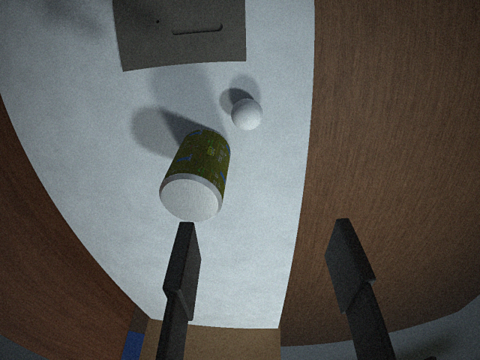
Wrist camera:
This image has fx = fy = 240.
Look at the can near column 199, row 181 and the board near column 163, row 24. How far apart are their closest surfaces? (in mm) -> 94
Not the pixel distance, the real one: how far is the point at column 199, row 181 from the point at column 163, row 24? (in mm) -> 186
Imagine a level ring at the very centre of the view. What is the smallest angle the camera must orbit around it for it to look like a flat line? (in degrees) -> 51
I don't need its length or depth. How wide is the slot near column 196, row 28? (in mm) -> 11
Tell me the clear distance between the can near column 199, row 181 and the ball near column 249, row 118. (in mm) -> 33
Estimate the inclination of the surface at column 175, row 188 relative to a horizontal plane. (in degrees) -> 0
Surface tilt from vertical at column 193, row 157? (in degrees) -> 0
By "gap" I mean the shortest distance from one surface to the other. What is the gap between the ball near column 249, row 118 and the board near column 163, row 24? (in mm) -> 46
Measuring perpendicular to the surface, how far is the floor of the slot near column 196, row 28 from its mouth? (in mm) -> 5
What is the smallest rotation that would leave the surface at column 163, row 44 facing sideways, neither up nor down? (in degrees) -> 90
